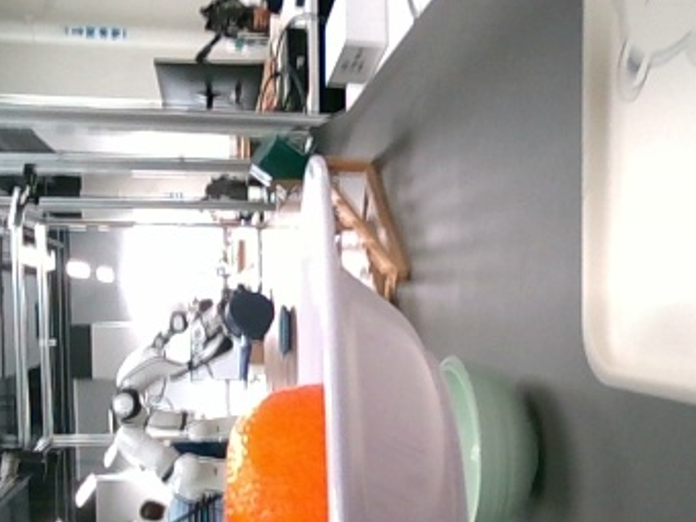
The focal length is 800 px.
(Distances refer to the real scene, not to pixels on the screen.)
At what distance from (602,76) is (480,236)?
0.243 meters

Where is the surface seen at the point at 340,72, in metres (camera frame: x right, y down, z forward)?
(-0.010, -0.290, 1.268)

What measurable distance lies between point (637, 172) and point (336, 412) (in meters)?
0.317

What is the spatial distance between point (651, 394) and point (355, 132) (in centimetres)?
98.4

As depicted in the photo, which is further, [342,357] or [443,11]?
[443,11]

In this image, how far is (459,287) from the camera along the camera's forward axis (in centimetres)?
75.0

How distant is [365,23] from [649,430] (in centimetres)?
88.4

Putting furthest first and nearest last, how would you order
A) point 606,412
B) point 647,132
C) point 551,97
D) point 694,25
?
1. point 551,97
2. point 606,412
3. point 647,132
4. point 694,25

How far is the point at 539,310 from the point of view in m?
0.556

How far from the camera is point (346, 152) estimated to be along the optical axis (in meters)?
1.404

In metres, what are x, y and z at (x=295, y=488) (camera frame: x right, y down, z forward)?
(-0.013, 0.057, 0.195)

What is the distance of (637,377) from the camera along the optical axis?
41.9 centimetres

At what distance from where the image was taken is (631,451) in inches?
16.61

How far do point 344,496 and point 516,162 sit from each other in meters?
0.490

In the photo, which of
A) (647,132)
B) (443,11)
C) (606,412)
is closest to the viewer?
(647,132)

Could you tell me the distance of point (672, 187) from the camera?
39.0 cm

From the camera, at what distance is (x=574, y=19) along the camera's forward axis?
0.512 meters

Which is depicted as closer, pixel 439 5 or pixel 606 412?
pixel 606 412

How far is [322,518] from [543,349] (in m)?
0.389

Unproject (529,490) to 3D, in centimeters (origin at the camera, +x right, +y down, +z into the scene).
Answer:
(12.8, 16.2, 54.2)

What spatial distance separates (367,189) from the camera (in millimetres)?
1152

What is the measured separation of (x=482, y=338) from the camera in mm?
679
